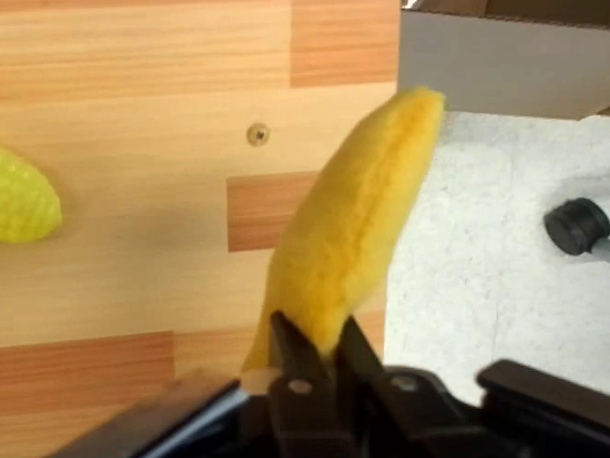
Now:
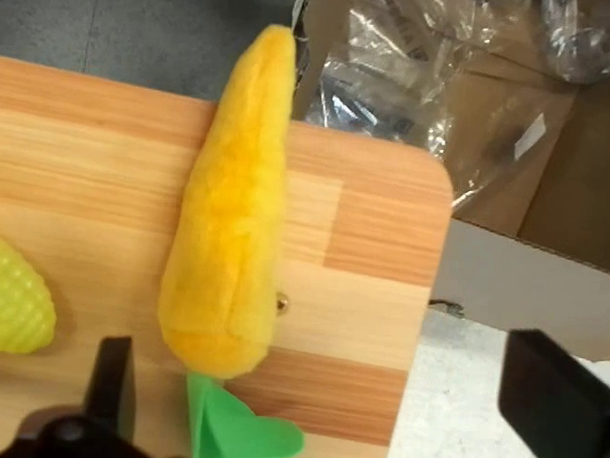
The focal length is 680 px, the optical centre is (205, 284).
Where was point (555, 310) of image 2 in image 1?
[532, 75]
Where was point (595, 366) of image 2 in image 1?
[581, 126]
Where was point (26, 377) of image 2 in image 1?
[48, 261]
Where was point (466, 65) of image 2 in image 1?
out of view
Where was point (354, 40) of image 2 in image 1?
out of view
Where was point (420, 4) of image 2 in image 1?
out of view
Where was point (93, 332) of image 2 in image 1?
[96, 205]
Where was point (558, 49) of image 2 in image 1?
out of view
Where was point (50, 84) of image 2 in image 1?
out of view
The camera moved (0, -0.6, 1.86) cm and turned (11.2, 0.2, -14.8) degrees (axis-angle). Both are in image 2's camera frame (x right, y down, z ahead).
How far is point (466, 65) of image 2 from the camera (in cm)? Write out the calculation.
Same point in image 1: out of view, so can't triangulate
Depth ≈ 77.8 cm
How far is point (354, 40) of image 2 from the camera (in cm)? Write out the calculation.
Same point in image 1: out of view, so can't triangulate
Depth ≈ 75.7 cm
